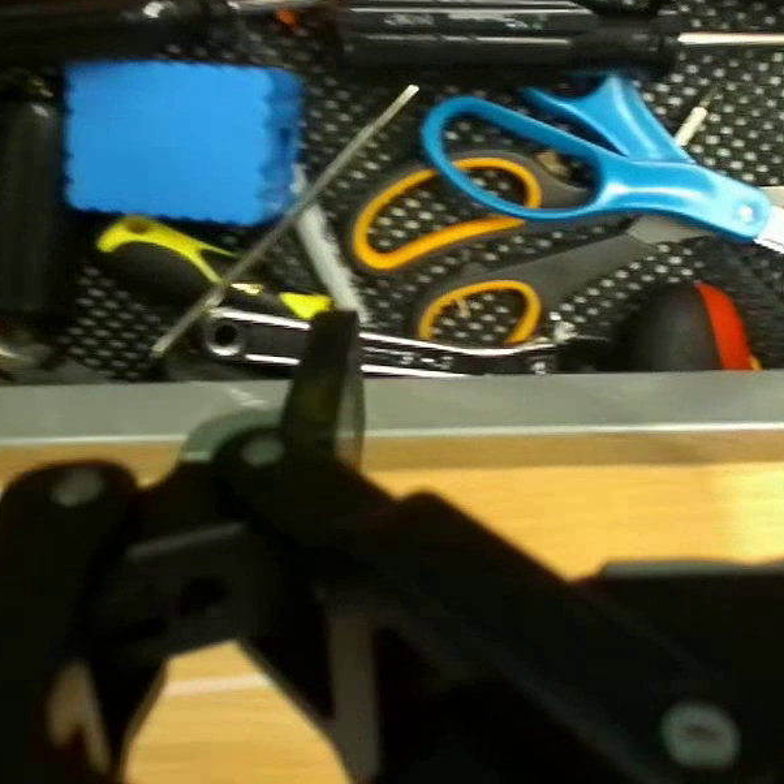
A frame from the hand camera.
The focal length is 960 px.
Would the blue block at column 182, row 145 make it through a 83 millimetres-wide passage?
Yes.
